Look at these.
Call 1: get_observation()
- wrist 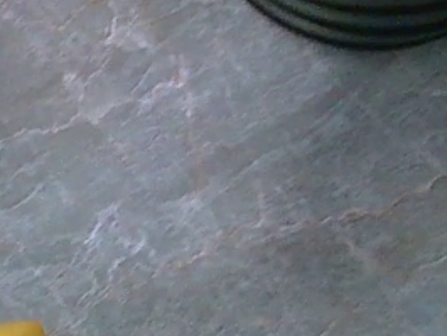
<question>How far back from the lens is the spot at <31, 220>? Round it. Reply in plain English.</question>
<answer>About 0.21 meters.</answer>
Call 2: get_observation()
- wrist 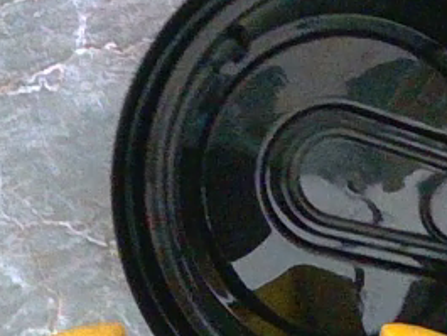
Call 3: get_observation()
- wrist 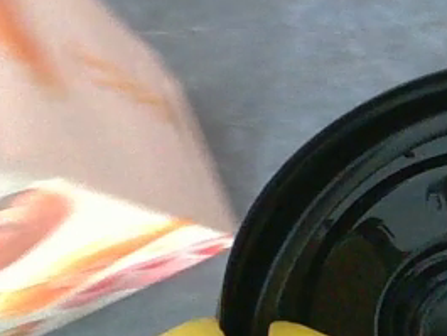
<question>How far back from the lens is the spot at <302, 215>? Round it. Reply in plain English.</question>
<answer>0.10 meters, roughly.</answer>
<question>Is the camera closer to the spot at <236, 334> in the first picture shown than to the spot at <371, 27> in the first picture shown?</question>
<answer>No</answer>
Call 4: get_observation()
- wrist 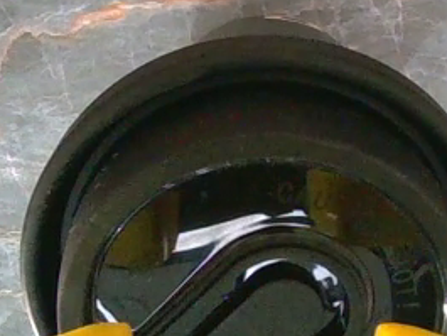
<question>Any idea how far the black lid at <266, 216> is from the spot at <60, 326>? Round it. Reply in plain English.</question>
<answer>About 0.04 meters, straight-line.</answer>
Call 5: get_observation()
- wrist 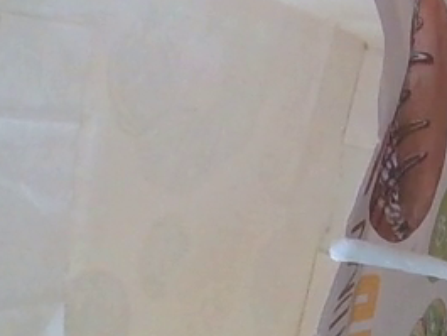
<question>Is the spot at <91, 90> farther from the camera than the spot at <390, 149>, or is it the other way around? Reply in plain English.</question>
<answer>The spot at <91, 90> is farther.</answer>
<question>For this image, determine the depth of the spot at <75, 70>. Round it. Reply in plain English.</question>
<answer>0.23 meters.</answer>
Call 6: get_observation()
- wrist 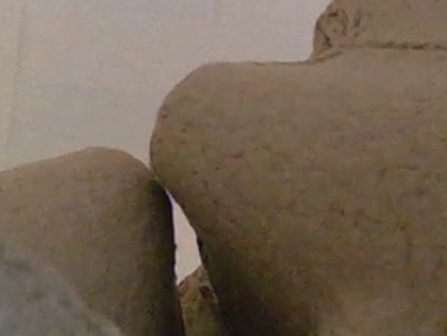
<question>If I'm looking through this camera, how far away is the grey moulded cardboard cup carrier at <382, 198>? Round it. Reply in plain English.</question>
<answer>Roughly 0.06 meters.</answer>
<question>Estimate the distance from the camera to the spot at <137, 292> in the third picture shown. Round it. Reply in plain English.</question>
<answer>0.39 meters from the camera.</answer>
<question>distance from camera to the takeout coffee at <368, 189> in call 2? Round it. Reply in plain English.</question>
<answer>0.13 meters or so.</answer>
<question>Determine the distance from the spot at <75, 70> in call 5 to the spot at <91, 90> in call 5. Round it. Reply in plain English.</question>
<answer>Close to 0.01 meters.</answer>
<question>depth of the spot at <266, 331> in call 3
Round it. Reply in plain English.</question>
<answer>0.10 meters, roughly.</answer>
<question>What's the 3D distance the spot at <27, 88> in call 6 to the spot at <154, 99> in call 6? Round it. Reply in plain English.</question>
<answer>Looks like 0.05 meters.</answer>
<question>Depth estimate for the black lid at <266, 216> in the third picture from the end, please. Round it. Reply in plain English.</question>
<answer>It's roughly 0.11 meters from the lens.</answer>
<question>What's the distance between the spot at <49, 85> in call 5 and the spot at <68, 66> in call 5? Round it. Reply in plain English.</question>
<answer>My estimate is 0.01 meters.</answer>
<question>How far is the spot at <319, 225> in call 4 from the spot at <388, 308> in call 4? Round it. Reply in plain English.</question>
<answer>Roughly 0.02 meters in a straight line.</answer>
